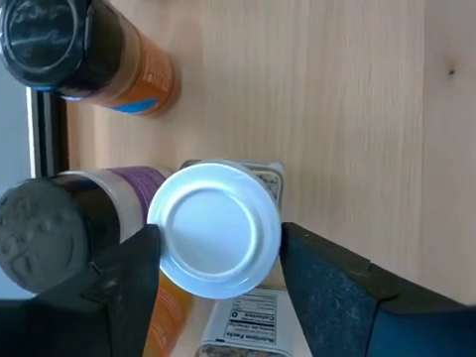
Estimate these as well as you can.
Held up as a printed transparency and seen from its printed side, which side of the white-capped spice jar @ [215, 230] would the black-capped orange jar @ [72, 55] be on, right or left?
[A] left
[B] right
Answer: A
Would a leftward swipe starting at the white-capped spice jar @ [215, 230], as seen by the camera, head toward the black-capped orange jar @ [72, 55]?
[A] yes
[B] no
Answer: A
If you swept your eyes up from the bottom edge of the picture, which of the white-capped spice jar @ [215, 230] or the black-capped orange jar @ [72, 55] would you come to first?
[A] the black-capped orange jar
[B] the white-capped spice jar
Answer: B
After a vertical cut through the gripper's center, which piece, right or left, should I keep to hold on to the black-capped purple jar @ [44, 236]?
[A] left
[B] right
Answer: A
